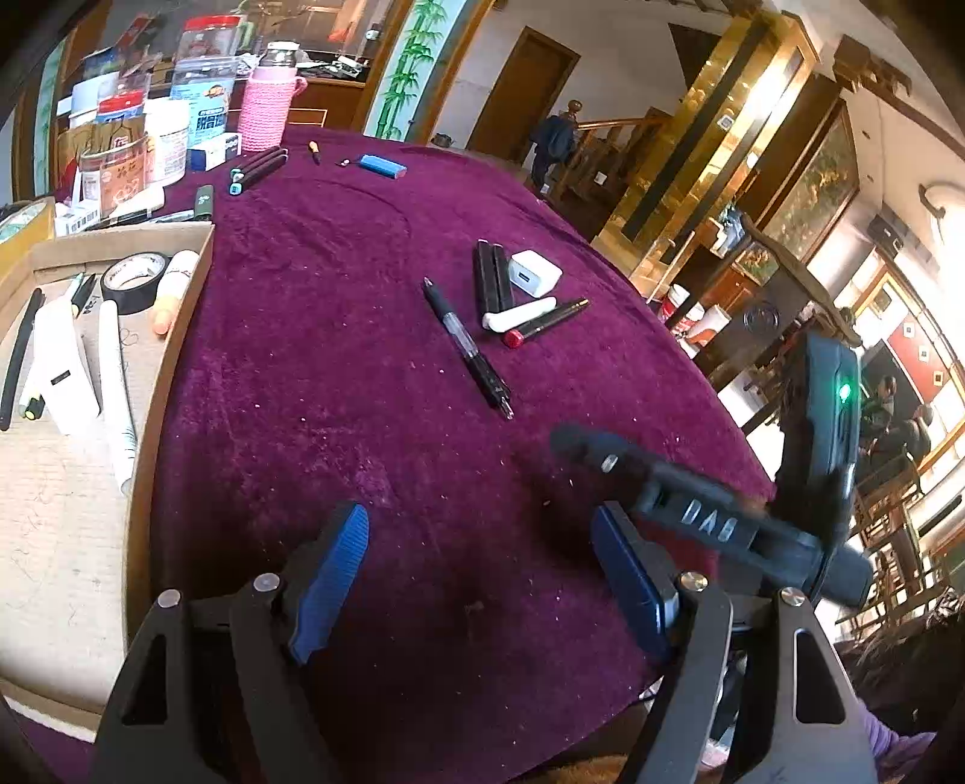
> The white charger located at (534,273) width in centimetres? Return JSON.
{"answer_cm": 5.4}
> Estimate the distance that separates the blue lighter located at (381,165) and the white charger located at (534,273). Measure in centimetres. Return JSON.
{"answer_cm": 31.2}
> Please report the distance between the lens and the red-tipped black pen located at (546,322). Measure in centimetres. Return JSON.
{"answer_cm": 30.8}
